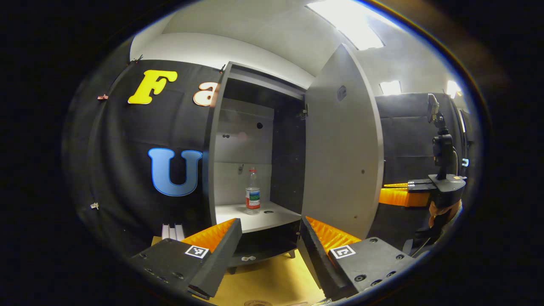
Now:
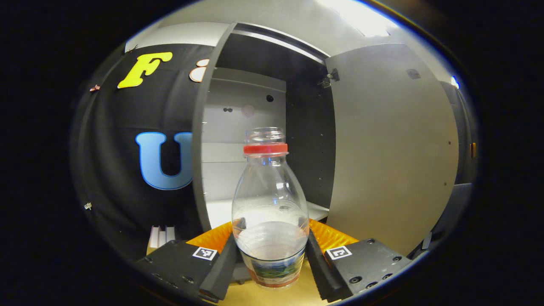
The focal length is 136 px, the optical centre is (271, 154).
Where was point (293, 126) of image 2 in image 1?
[277, 149]
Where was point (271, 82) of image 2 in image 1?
[261, 110]
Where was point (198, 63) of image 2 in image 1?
[200, 86]
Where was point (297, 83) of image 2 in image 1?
[282, 112]
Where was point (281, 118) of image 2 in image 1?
[268, 142]
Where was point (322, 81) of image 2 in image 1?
[299, 114]
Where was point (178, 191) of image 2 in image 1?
[184, 197]
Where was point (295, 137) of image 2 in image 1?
[278, 159]
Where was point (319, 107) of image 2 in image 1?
[296, 136]
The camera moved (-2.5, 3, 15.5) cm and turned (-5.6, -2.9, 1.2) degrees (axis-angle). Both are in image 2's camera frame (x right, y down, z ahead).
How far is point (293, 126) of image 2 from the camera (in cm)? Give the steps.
Match in image 1: (277, 149)
Lens distortion: small
Corrected for the turn = (277, 149) rotated by (5.6, 2.9, -1.2) degrees = (284, 135)
Shift in x = 284 - 293 = -9 px, too small to triangulate
Depth by eye ≈ 53.4 cm
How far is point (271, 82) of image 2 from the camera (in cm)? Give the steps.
Match in image 1: (261, 110)
Lens distortion: too large to triangulate
Depth by eye ≈ 54.4 cm
